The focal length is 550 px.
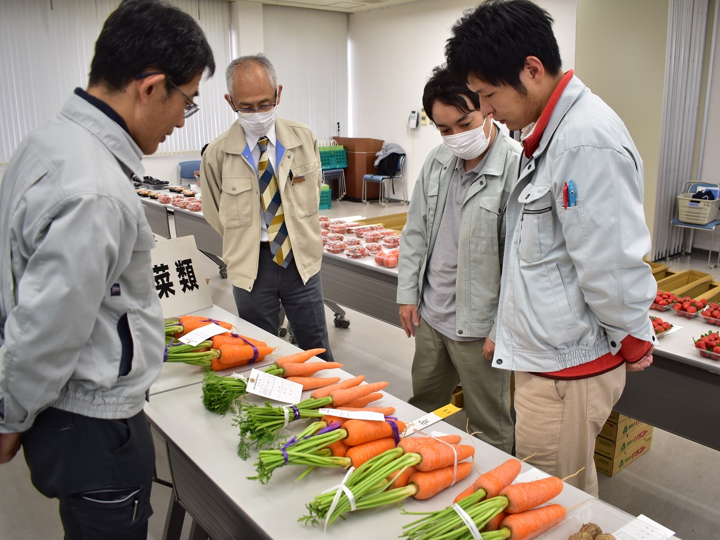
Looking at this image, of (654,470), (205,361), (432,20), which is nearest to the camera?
(205,361)

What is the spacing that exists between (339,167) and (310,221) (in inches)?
311

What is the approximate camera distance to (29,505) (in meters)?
2.44

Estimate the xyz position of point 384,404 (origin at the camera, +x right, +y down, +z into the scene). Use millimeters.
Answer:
(76, 408, 1654)

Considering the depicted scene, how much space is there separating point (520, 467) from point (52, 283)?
3.38 feet

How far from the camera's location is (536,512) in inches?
44.1

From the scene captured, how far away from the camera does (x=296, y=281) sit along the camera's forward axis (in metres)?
2.50

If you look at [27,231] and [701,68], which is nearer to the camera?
[27,231]

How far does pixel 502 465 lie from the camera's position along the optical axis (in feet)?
4.07

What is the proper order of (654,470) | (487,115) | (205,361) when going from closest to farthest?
(487,115) → (205,361) → (654,470)

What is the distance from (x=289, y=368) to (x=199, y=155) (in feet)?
29.1

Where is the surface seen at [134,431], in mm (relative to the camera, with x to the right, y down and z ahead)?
(-475, 342, 1164)

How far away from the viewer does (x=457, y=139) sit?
182cm

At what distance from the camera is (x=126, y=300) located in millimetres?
1063

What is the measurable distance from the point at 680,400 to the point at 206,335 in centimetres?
176

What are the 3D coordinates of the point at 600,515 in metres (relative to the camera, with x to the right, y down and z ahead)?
(0.51, 0.52, 1.15)

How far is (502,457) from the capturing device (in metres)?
1.38

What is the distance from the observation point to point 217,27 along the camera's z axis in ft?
31.4

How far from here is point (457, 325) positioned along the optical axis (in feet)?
6.22

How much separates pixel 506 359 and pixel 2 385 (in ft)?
3.58

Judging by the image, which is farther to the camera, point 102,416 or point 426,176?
point 426,176

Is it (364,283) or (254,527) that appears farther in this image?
(364,283)

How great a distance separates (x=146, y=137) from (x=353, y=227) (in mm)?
2834
